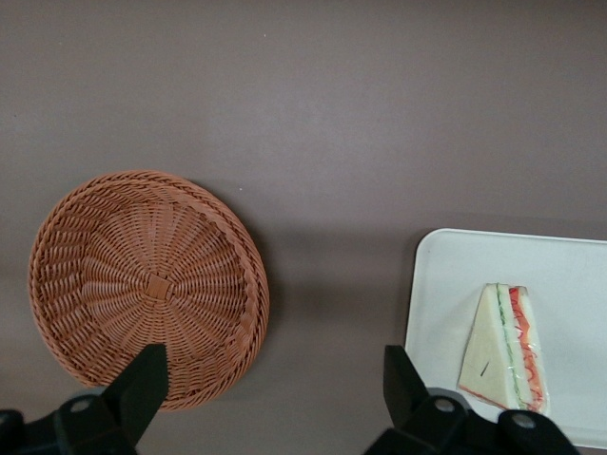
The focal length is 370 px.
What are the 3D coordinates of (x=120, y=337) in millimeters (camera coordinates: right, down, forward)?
(-242, 146, 484)

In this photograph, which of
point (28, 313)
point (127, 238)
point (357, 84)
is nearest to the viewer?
point (357, 84)

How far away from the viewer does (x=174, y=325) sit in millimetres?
474

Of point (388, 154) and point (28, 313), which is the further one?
point (28, 313)

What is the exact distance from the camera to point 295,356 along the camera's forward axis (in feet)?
1.588

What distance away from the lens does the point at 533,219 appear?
438 millimetres

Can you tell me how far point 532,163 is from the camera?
1.409 ft

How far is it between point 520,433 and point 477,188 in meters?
0.393

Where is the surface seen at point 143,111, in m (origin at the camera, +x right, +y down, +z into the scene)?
(-0.198, -0.144, 0.457)

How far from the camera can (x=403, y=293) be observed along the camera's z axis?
46.2 cm

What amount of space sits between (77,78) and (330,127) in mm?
320

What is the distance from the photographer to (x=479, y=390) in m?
0.416

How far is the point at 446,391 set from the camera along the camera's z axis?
0.472 meters

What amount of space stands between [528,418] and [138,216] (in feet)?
1.494

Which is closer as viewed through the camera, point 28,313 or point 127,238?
point 127,238

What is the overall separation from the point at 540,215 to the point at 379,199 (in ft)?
0.633

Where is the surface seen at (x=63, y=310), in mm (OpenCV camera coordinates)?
(-303, 104, 463)

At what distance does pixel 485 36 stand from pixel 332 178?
0.234 meters

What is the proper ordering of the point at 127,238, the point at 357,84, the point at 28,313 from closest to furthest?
1. the point at 357,84
2. the point at 127,238
3. the point at 28,313

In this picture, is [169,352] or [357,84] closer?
[357,84]

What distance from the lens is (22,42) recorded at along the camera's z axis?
1.504 ft

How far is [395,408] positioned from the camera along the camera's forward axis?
0.127 m

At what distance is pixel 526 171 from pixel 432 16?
20.9cm
